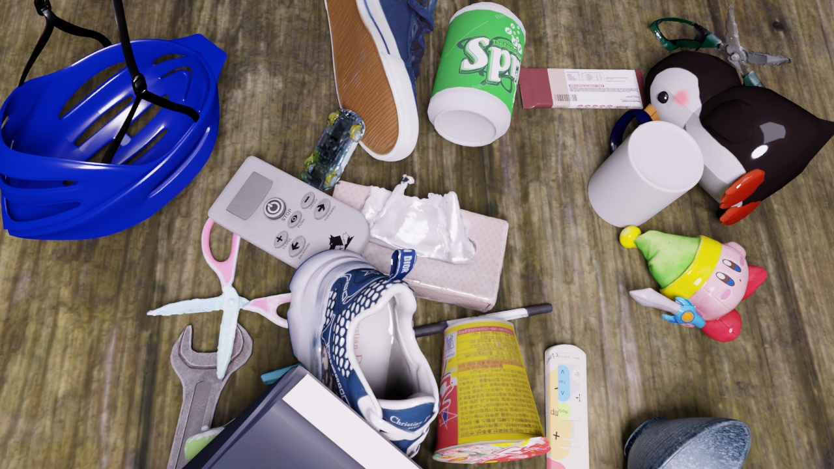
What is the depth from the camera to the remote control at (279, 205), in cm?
56.0
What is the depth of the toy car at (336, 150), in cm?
61.3
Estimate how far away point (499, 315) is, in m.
0.588
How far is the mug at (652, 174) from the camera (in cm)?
63.2
